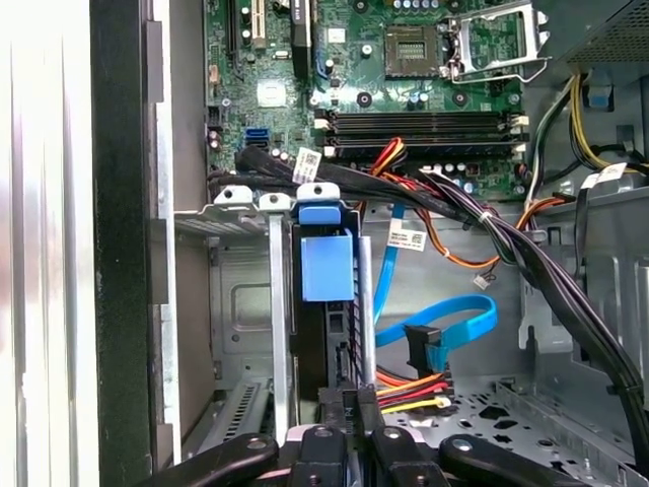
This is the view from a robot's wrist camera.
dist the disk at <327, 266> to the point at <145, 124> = 0.087 m
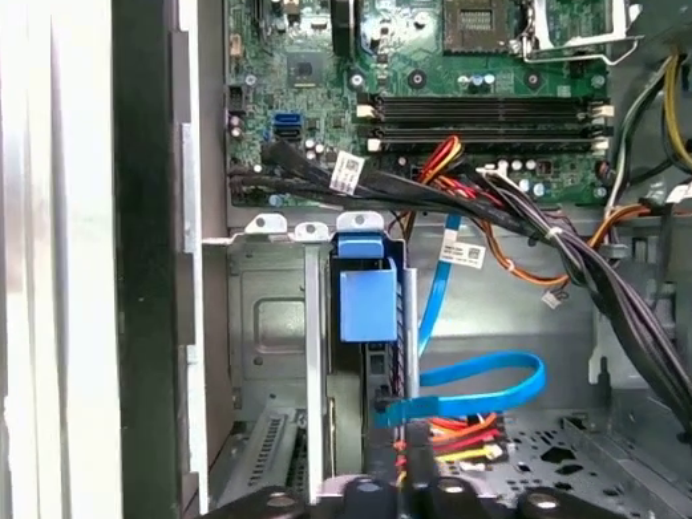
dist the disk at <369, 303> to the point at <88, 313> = 0.237 m
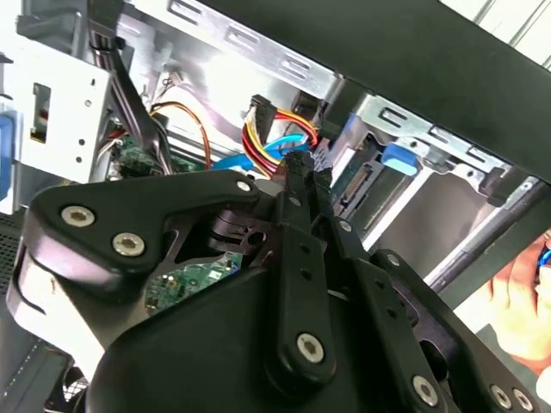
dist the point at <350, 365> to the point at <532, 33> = 0.335 m
